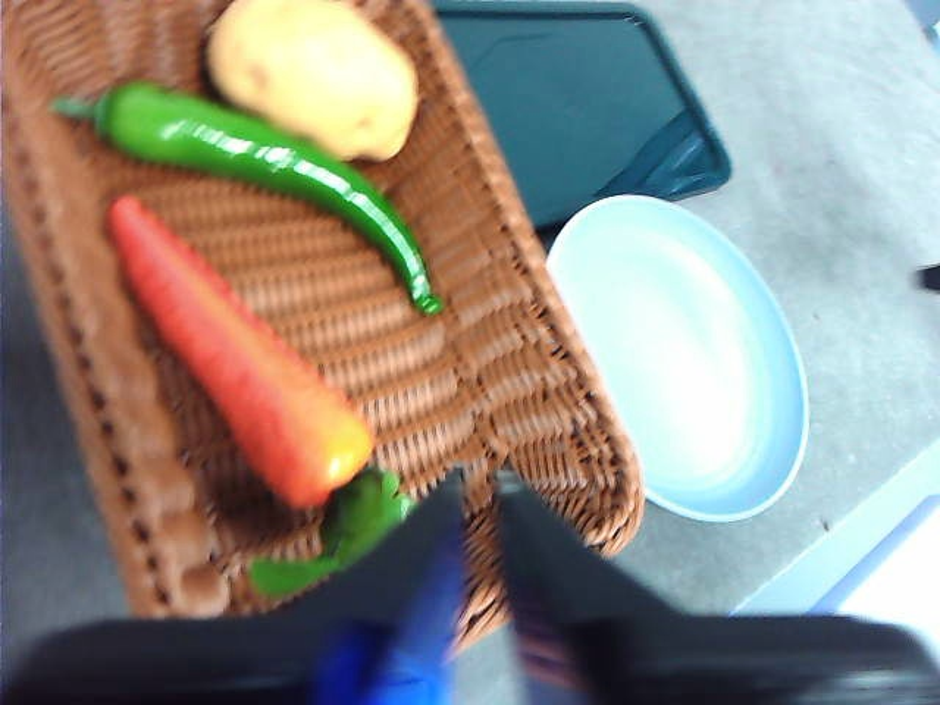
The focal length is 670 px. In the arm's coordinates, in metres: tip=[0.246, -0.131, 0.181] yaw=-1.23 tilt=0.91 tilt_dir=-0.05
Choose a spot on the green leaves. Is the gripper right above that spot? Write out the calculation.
Green leaves: at (345, 522)
Spot straight below the gripper: (291, 607)
Gap right in the picture ≈ 0.006 m
Gap up in the picture ≈ 0.023 m
Picture right, in the arm's axes = (cos(yaw), sin(yaw)) = (cos(-1.23), sin(-1.23)) = (0.334, -0.942)
Picture up, in the arm's axes = (-sin(yaw), cos(yaw)) = (0.942, 0.334)
Move = gap right × picture right + gap up × picture up = 0.006 × (0.334, -0.942) + 0.023 × (0.942, 0.334) = (0.024, 0.002) m
Target = tip + move = (0.246, -0.131) + (0.024, 0.002) = (0.270, -0.129) m
Distance to move = √(0.024² + 0.002²) = 0.024 m
Lined up (within 0.02 m)? 0.024 ≥ 0.02, so no
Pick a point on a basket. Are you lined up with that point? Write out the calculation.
Basket: at (566, 428)
Spot straight below the gripper: (291, 607)
Gap right in the picture ≈ 0.103 m
Gap up in the picture ≈ 0.074 m
Picture right, in the arm's axes = (cos(yaw), sin(yaw)) = (cos(-1.23), sin(-1.23)) = (0.334, -0.942)
Picture up, in the arm's axes = (-sin(yaw), cos(yaw)) = (0.942, 0.334)
Move = gap right × picture right + gap up × picture up = 0.103 × (0.334, -0.942) + 0.074 × (0.942, 0.334) = (0.104, -0.072) m
Target = tip + move = (0.246, -0.131) + (0.104, -0.072) = (0.350, -0.203) m
Distance to move = √(0.104² + (-0.072)²) = 0.126 m
Lined up (within 0.02 m)? 0.126 ≥ 0.02, so no
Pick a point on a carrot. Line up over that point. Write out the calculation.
Carrot: at (237, 353)
Spot straight below the gripper: (291, 607)
Gap right in the picture ≈ -0.038 m
Gap up in the picture ≈ 0.080 m
Picture right, in the arm's axes = (cos(yaw), sin(yaw)) = (cos(-1.23), sin(-1.23)) = (0.334, -0.942)
Picture up, in the arm's axes = (-sin(yaw), cos(yaw)) = (0.942, 0.334)
Move = gap right × picture right + gap up × picture up = -0.038 × (0.334, -0.942) + 0.080 × (0.942, 0.334) = (0.063, 0.063) m
Target = tip + move = (0.246, -0.131) + (0.063, 0.063) = (0.309, -0.068) m
Distance to move = √(0.063² + 0.063²) = 0.089 m
Lined up to begin with (within 0.02 m)? 0.089 ≥ 0.02, so no
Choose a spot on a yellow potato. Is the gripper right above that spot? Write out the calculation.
Yellow potato: at (312, 74)
Spot straight below the gripper: (291, 607)
Gap right in the picture ≈ -0.030 m, after correcting for the viewing angle (in raw pixels, the point is right of the landing spot)
Gap up in the picture ≈ 0.203 m
Picture right, in the arm's axes = (cos(yaw), sin(yaw)) = (cos(-1.23), sin(-1.23)) = (0.334, -0.942)
Picture up, in the arm's axes = (-sin(yaw), cos(yaw)) = (0.942, 0.334)
Move = gap right × picture right + gap up × picture up = -0.030 × (0.334, -0.942) + 0.203 × (0.942, 0.334) = (0.181, 0.096) m
Target = tip + move = (0.246, -0.131) + (0.181, 0.096) = (0.427, -0.035) m
Distance to move = √(0.181² + 0.096²) = 0.205 m
Lined up (within 0.02 m)? 0.205 ≥ 0.02, so no
